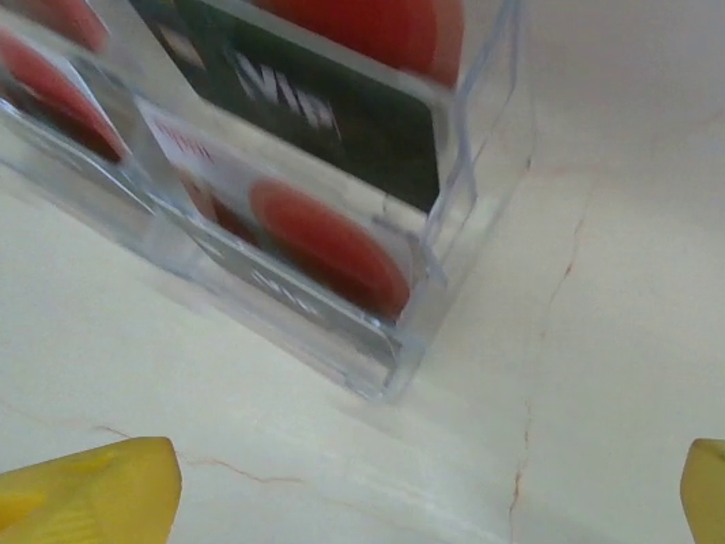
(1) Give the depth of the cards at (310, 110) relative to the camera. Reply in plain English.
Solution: About 0.123 m.
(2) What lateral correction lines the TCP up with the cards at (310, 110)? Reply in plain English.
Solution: Roughly 0.028 m to the left for the cards at (310, 110).
